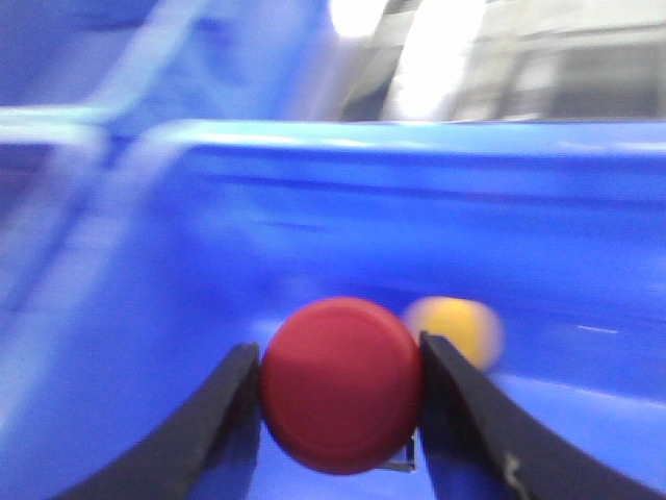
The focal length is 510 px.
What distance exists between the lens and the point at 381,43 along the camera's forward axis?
18.19 inches

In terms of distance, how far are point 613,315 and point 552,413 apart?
6.3cm

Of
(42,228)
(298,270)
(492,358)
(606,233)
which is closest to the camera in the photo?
(606,233)

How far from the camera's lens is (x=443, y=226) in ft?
0.800

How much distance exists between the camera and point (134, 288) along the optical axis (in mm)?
255

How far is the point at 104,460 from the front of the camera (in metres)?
0.249

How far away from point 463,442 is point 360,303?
0.112ft

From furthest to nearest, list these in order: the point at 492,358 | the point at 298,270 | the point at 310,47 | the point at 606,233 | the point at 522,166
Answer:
the point at 310,47 > the point at 298,270 > the point at 492,358 > the point at 606,233 > the point at 522,166

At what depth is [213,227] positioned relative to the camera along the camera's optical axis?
300 mm

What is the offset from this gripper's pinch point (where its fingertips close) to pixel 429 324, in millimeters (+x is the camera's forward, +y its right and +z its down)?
(118, 42, 7)

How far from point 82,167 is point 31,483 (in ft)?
0.527

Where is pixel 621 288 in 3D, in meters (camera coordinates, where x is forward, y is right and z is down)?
(0.251, 0.139, 0.024)

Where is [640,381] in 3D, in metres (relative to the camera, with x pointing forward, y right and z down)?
(0.259, 0.153, 0.072)

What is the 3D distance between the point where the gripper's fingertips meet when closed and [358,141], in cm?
11.0

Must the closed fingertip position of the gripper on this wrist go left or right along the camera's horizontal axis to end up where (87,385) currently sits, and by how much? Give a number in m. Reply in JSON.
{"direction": "left", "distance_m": 0.115}

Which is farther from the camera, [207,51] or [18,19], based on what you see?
[18,19]

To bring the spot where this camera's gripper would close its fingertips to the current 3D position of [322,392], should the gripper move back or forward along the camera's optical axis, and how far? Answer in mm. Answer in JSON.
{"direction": "back", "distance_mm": 19}

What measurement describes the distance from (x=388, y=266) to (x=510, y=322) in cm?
7.6

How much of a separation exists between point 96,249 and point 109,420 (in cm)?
8.5

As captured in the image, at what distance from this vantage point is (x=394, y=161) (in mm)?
206

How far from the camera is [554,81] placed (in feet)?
1.221

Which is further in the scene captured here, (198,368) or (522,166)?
(198,368)

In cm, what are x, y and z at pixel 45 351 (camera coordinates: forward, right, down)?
(21.4, -12.2, 4.7)

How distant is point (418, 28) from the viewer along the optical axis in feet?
1.493

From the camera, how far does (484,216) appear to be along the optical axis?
0.738 ft

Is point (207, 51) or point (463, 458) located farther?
point (207, 51)

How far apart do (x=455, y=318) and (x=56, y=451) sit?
0.185 meters
